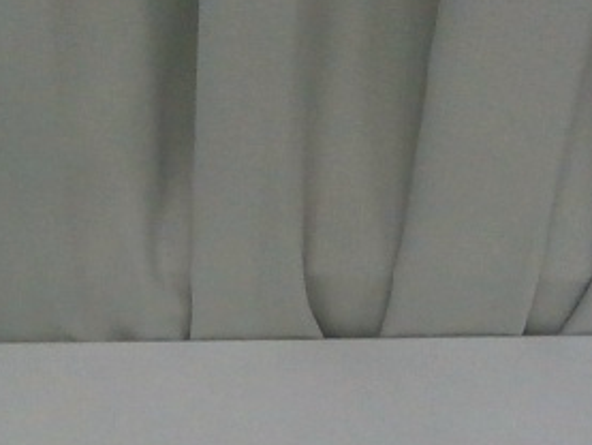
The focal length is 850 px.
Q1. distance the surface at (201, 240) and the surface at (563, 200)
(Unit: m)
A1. About 0.222 m, straight-line.

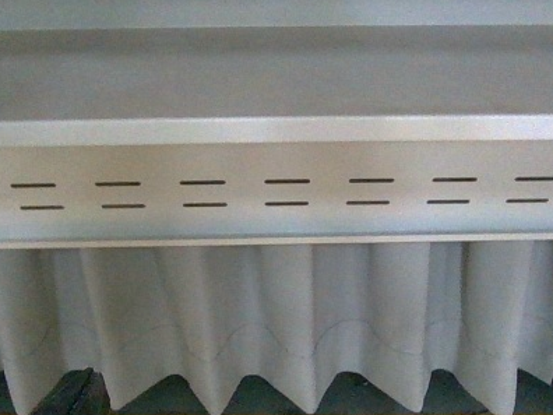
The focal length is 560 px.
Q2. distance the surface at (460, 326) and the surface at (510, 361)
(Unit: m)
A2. About 0.086 m, straight-line.

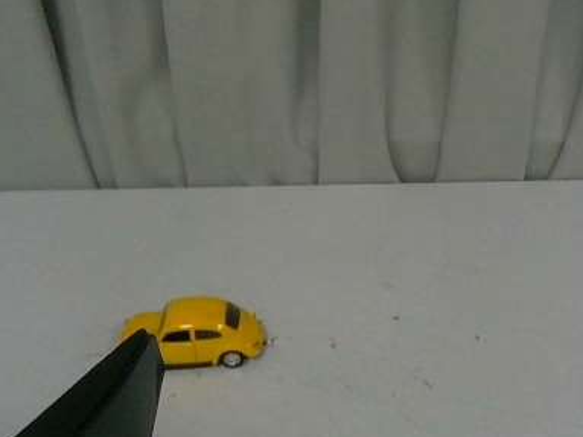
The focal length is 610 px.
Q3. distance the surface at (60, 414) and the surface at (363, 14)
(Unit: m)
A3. About 0.504 m, straight-line.

